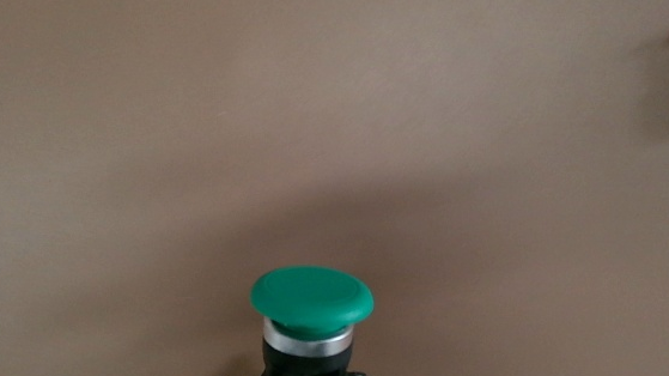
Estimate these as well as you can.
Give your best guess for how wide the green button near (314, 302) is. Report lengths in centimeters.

3.8 centimetres, roughly.

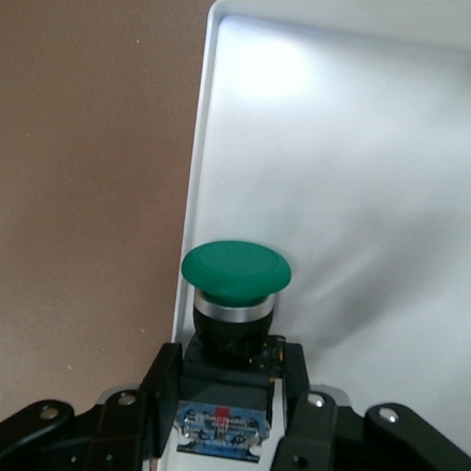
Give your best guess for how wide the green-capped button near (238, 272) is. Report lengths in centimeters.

3.8 centimetres, roughly.

